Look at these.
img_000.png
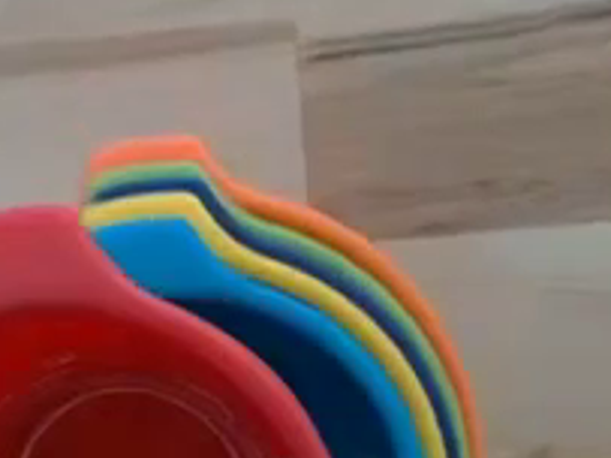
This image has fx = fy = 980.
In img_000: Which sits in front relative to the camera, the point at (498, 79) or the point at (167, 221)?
the point at (167, 221)

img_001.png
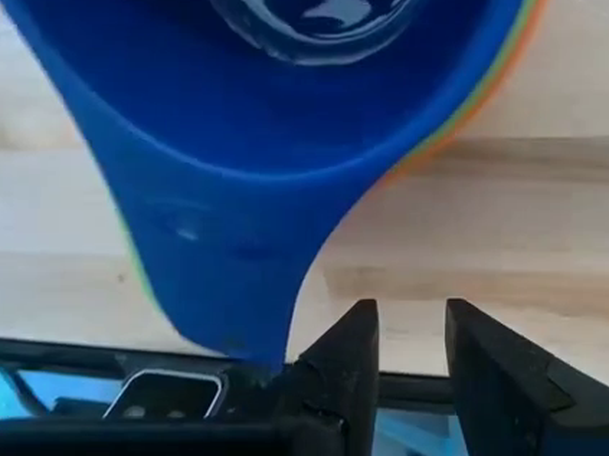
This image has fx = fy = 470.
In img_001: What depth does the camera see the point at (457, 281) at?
approximately 14.8 centimetres

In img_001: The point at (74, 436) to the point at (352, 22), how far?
approximately 10.4 centimetres

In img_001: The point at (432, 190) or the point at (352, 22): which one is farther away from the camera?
the point at (432, 190)

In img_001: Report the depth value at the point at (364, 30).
approximately 11.2 centimetres

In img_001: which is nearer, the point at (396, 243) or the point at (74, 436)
the point at (74, 436)

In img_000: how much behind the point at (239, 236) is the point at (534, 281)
approximately 6.1 centimetres

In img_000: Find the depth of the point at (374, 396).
approximately 13.2 centimetres

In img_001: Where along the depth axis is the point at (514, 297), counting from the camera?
approximately 14.4 centimetres

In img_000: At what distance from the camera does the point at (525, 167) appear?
approximately 19.8 centimetres

